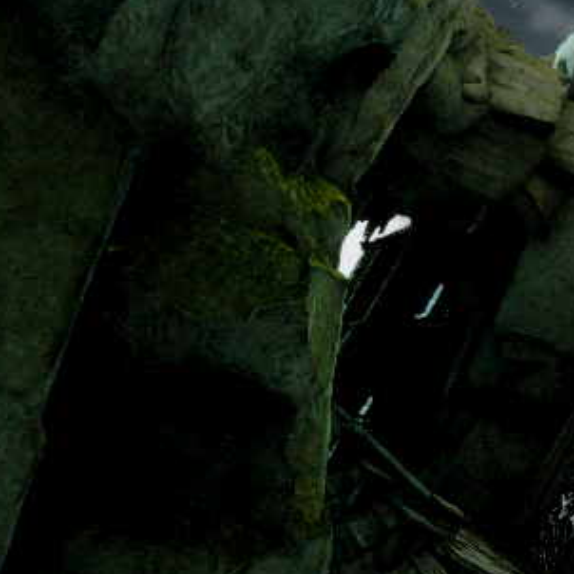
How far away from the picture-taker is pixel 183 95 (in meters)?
4.98

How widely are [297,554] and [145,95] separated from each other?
3663 mm

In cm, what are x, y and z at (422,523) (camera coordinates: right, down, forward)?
(366, 643, 1644)

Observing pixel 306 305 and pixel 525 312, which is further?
pixel 525 312

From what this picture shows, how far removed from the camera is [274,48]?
5.27 meters

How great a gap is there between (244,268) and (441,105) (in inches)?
650

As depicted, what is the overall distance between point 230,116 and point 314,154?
223cm

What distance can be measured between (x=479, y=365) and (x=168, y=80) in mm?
20869

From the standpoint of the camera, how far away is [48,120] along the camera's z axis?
151 inches

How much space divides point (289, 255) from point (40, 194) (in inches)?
76.6

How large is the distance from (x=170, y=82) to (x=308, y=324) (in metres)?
2.21

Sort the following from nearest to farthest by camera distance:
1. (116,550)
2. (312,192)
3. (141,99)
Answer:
(116,550) → (141,99) → (312,192)

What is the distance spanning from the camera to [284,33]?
524 cm

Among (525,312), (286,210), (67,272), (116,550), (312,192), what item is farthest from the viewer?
(525,312)

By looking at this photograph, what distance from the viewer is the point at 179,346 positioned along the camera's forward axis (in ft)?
14.3

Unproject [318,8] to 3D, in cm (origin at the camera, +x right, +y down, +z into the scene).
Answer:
(26, -239, 527)

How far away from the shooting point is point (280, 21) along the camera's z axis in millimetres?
5157

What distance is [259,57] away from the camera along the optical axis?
17.2ft

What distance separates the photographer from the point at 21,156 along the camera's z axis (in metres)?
3.68

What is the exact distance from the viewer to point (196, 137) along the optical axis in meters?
5.21

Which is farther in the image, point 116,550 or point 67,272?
point 116,550

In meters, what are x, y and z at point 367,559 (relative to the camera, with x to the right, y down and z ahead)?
(2.29, 7.83, 17.34)
